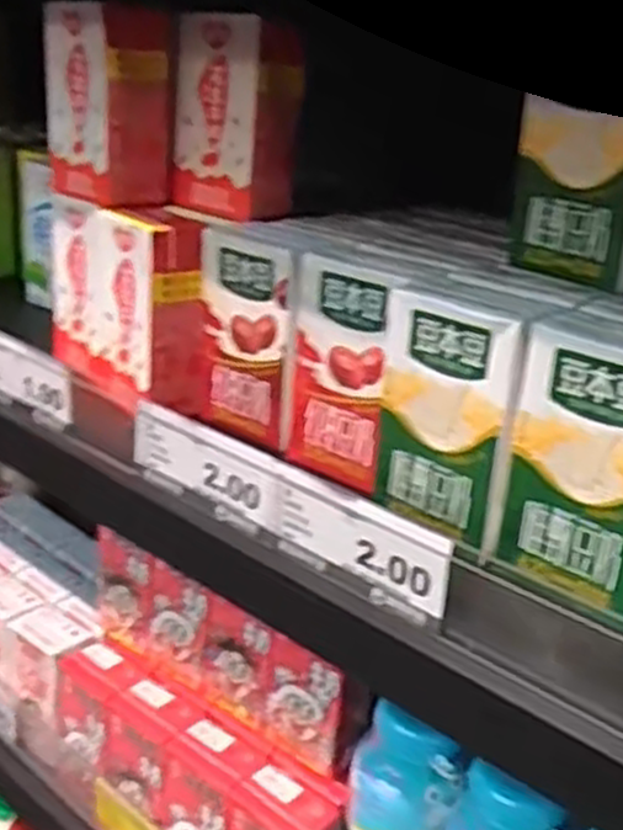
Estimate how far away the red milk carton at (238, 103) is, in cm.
52.7
